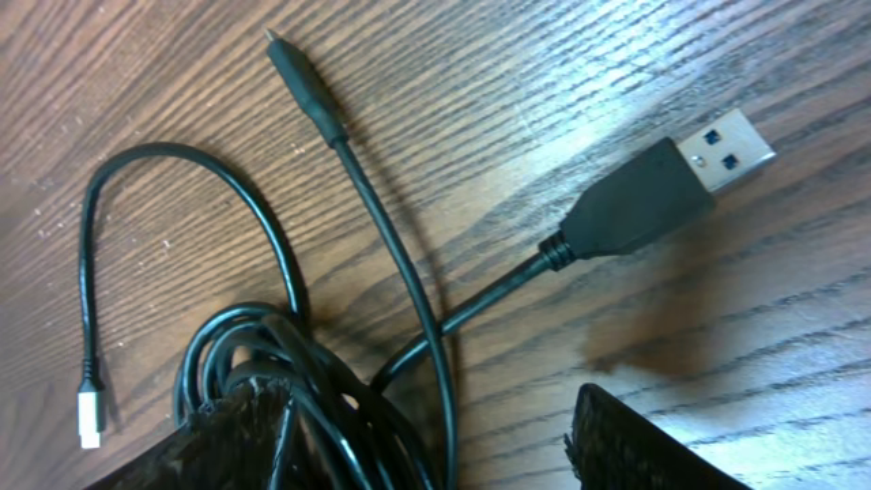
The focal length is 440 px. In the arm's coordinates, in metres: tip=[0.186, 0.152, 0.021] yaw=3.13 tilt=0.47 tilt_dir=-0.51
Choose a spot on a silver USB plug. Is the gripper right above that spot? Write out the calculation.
Silver USB plug: at (727, 151)
Going straight down, the gripper lands at: (480, 344)
Gap right in the picture ≈ 0.051 m
Gap up in the picture ≈ 0.054 m
Picture right, in the arm's axes = (cos(yaw), sin(yaw)) = (cos(3.13), sin(3.13)) = (-1.000, 0.012)
Picture up, in the arm's axes = (-sin(yaw), cos(yaw)) = (-0.012, -1.000)
Move = gap right × picture right + gap up × picture up = 0.051 × (-1.000, 0.012) + 0.054 × (-0.012, -1.000) = (-0.052, -0.053) m
Goal = tip + move = (0.186, 0.152) + (-0.052, -0.053) = (0.134, 0.099) m
Distance to move = √((-0.052)² + (-0.053)²) = 0.074 m
Lined up (within 0.02 m)? 0.074 ≥ 0.02, so no
